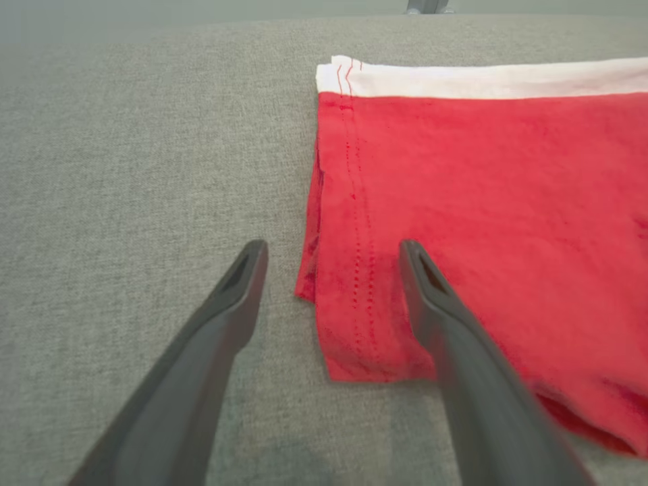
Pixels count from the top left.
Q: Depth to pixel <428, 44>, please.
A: 22.4 centimetres
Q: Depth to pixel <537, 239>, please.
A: 12.4 centimetres
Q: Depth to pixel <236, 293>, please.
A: 8.3 centimetres
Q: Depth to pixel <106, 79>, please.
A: 19.0 centimetres
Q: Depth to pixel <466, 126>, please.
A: 15.8 centimetres
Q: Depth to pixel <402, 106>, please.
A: 16.3 centimetres
